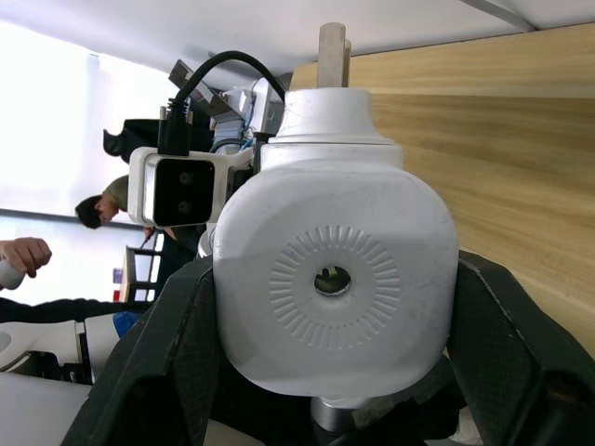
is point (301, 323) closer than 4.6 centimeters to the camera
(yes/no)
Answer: No
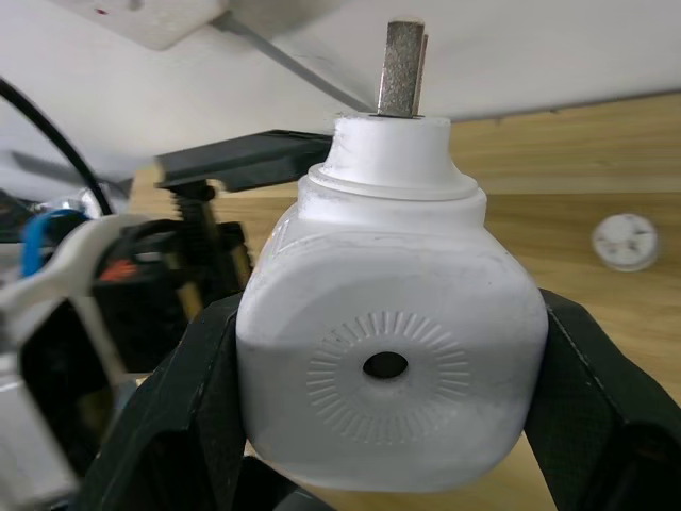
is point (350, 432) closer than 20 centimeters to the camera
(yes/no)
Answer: Yes
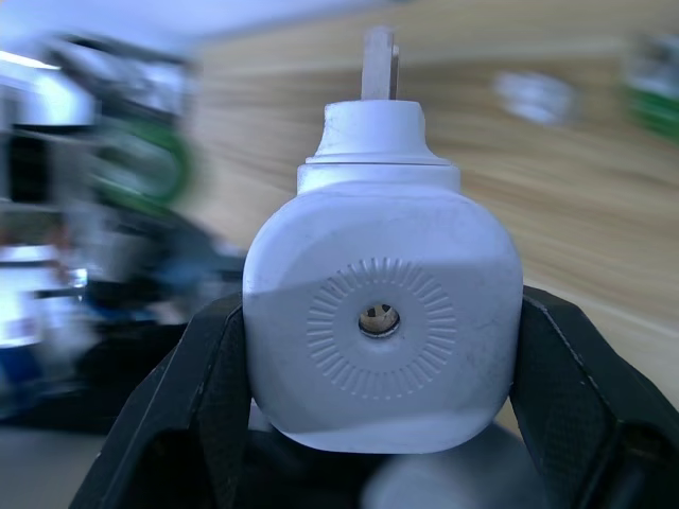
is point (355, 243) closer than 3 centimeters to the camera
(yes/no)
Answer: No
